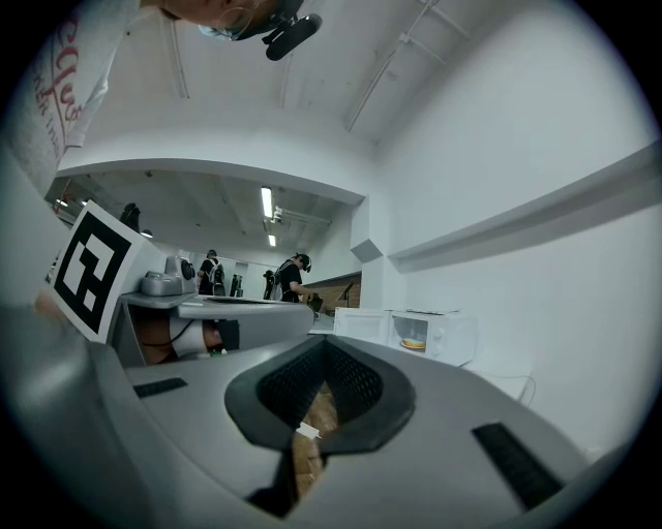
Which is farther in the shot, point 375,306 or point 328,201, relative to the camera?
point 328,201

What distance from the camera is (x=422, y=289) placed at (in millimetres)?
1149

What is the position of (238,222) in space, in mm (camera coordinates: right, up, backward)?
(-3501, 1456, -5406)

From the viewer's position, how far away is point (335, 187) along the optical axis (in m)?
1.56

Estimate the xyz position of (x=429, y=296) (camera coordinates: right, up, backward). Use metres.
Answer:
(0.762, -0.271, -1.065)

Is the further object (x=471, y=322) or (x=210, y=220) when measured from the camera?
(x=210, y=220)

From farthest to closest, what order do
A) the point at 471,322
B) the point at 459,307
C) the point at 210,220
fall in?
the point at 210,220
the point at 459,307
the point at 471,322

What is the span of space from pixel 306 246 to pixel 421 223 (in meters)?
5.36

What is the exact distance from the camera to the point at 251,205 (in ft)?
14.10

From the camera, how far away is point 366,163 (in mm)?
1772

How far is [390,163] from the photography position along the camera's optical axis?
154.1 centimetres

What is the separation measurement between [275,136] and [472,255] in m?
2.13

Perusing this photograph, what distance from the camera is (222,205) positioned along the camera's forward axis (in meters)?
4.28

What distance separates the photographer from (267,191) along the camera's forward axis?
289.6 cm

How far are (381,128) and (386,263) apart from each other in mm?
1811

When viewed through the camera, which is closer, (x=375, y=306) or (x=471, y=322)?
(x=471, y=322)

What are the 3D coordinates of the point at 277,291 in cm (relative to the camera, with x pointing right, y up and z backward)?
(-60.2, -36.0, -173.3)

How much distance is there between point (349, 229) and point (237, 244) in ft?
16.11

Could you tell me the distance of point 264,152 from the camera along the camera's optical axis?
136.3cm

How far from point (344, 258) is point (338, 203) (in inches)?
63.88

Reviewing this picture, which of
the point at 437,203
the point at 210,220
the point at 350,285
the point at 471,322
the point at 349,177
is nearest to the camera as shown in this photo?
the point at 471,322

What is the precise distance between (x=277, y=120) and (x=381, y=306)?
2.41 m

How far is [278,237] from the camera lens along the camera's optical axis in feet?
18.69
